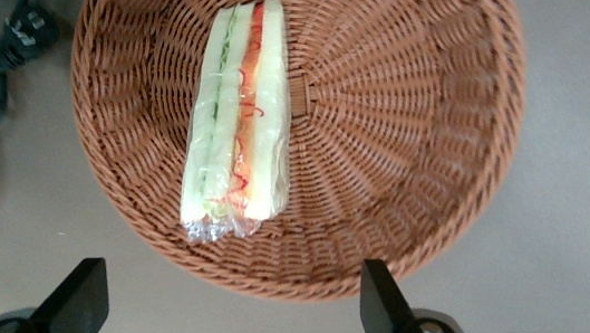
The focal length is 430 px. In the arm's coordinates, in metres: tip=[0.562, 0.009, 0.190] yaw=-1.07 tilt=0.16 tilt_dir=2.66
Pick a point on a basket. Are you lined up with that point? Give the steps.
Basket: at (402, 76)
Spot straight below the gripper: (263, 192)
Offset right in the picture ≈ 0.086 m
Offset up in the picture ≈ 0.046 m
Picture right, in the arm's axes = (cos(yaw), sin(yaw)) = (cos(-1.07), sin(-1.07)) = (0.480, -0.877)
Picture up, in the arm's axes = (-sin(yaw), cos(yaw)) = (0.877, 0.480)
Move = offset right * picture right + offset up * picture up = 0.086 * (0.480, -0.877) + 0.046 * (0.877, 0.480) = (0.082, -0.053) m
New position = tip + move = (0.562, 0.009) + (0.082, -0.053) = (0.644, -0.044) m
Distance to move = sqrt(0.082^2 + (-0.053)^2) = 0.098 m
Lined up (within 0.02 m)? 0.098 >= 0.02, so no
